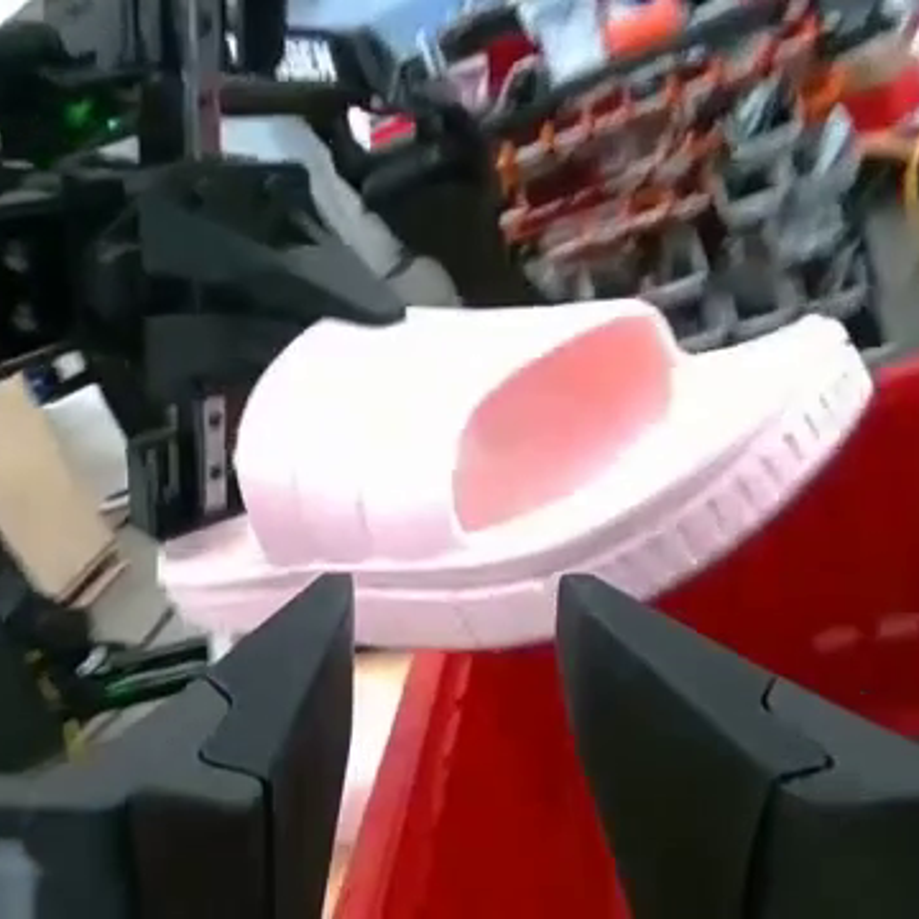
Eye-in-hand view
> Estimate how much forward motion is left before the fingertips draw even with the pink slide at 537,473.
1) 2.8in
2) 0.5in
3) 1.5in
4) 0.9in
1)
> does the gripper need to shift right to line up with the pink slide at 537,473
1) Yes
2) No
1)
